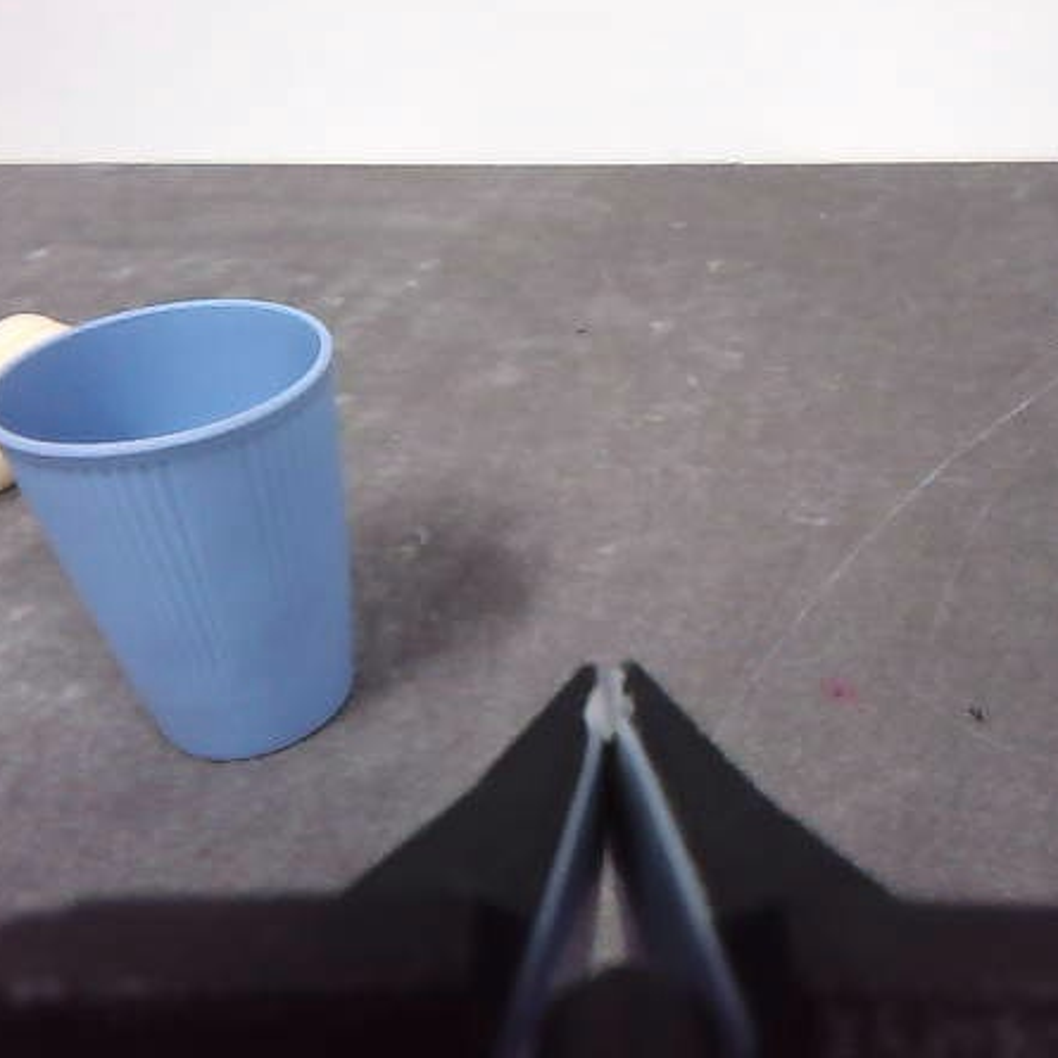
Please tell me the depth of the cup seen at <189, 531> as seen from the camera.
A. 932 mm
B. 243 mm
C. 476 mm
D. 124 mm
B
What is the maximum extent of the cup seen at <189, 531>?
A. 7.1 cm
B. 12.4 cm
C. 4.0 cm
B
